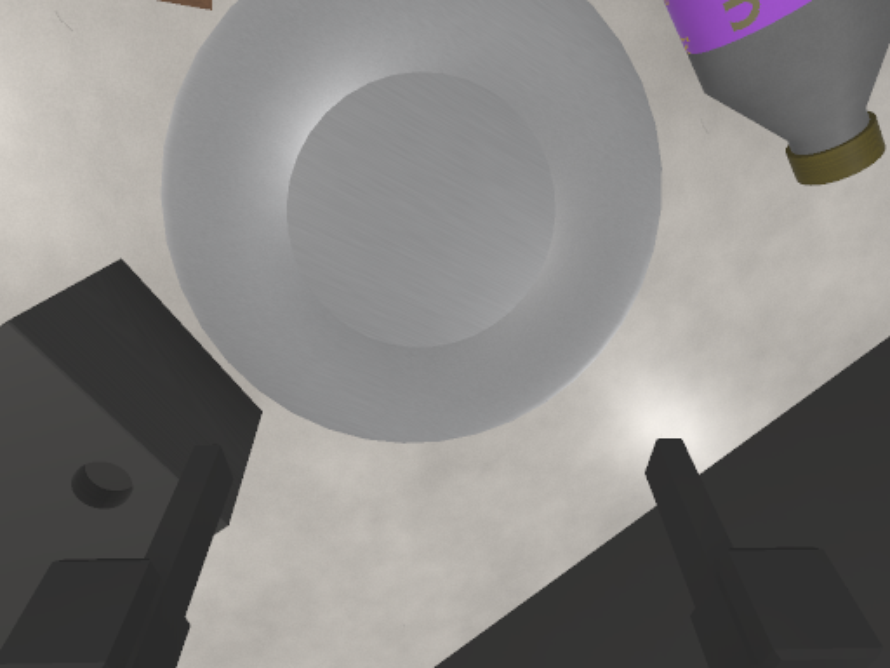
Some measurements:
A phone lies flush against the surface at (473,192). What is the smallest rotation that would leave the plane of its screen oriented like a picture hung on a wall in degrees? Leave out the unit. 90
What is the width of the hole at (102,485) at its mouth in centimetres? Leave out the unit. 1.7
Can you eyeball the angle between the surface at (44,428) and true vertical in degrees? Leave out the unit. 90
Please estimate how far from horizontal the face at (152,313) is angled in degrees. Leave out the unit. 90
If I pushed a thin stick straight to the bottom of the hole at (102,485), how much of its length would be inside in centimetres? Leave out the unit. 0.9
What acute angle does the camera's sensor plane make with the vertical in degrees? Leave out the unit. 68
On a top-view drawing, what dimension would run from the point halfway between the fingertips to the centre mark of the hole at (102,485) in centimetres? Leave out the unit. 9.9
